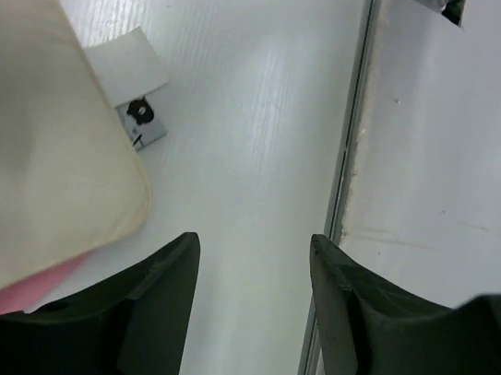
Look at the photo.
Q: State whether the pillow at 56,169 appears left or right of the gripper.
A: left
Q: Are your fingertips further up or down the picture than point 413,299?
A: up
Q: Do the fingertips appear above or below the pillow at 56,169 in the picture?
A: below
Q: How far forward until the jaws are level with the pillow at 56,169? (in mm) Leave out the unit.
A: 113
